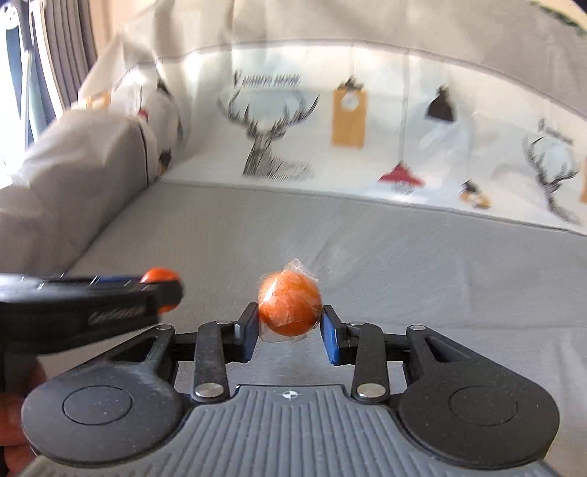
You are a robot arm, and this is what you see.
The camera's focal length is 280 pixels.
Q: Which of the plastic-wrapped orange @ x=290, y=300 and the grey bed sheet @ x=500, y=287 is at the greater distance from the camera?
A: The grey bed sheet
Q: Would you mind estimating how wide the plastic-wrapped orange @ x=290, y=300 is?
A: About 3.1 cm
